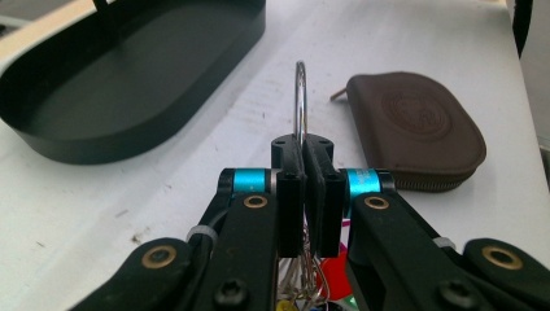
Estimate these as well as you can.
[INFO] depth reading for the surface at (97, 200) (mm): 194
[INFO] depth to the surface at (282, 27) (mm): 340
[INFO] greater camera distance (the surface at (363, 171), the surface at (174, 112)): surface at (174, 112)
